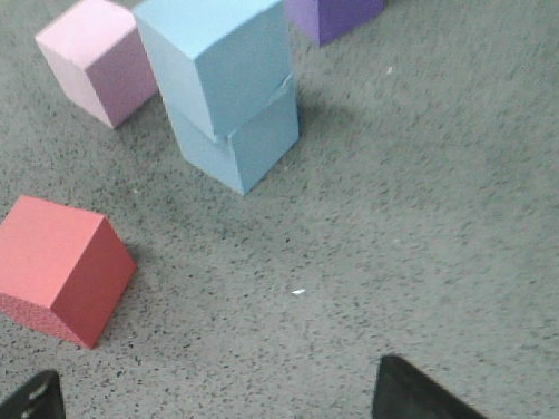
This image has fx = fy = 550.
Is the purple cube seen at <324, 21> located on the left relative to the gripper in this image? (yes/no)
no
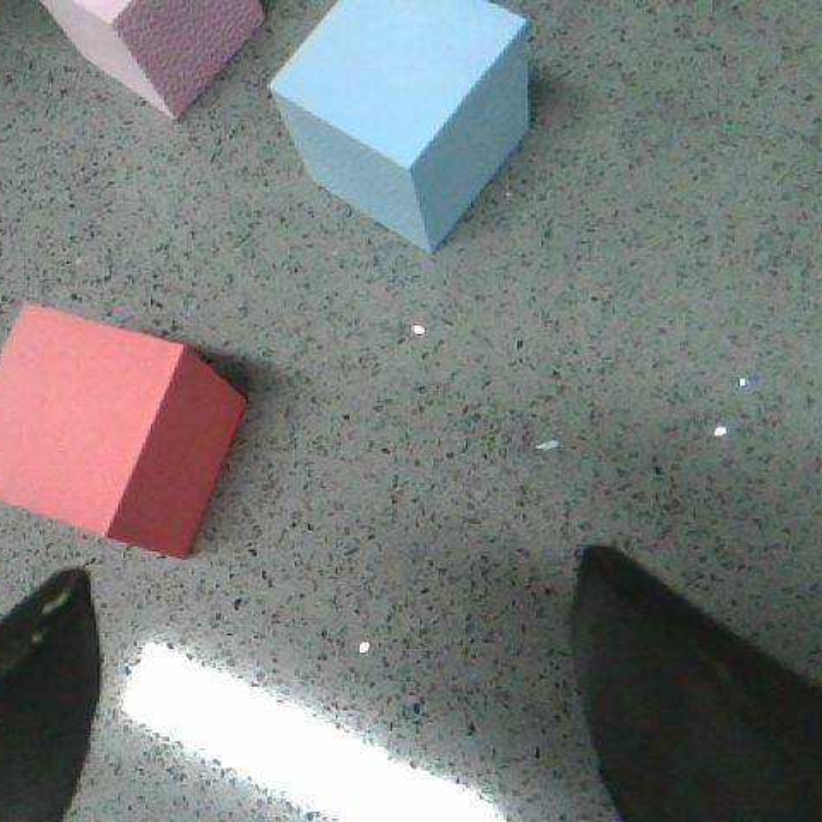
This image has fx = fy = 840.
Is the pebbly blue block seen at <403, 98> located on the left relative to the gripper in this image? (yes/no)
no
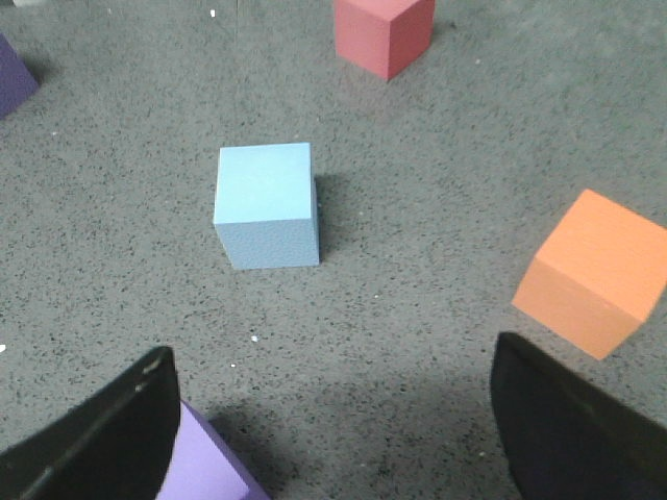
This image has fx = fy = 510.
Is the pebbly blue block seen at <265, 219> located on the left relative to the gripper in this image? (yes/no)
yes
